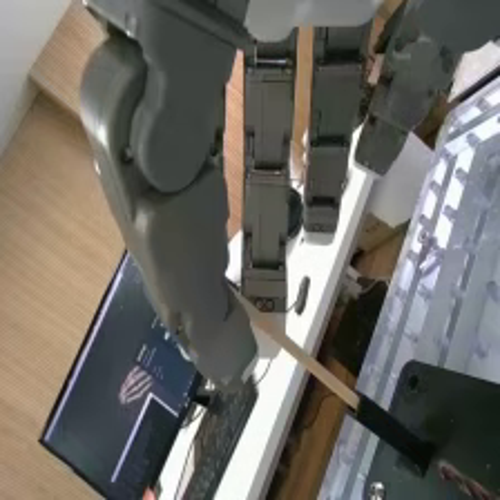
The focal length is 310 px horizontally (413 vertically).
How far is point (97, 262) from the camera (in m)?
2.49
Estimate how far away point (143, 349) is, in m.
0.85
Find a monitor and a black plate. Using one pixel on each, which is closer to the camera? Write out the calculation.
Monitor: pixel (106, 391), depth ~ 83.7 cm
Black plate: pixel (447, 402), depth ~ 14.9 cm
Depths: 14.9 < 83.7
Closer: black plate
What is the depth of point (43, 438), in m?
0.82
